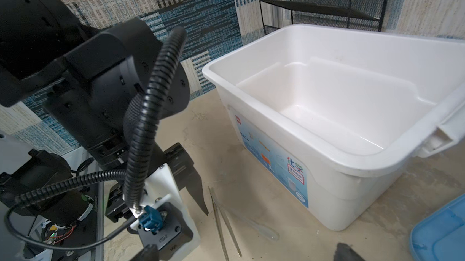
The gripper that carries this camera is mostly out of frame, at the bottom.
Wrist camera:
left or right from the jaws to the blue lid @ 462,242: Right
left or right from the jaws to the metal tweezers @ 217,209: Left
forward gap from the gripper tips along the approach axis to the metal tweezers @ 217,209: 19.5 centimeters
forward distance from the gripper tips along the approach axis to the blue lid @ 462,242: 9.1 centimeters
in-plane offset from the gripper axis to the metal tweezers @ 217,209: Left by 5.0 centimeters, down by 15.2 centimeters
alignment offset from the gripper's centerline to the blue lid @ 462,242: Right by 26.5 centimeters, down by 10.8 centimeters
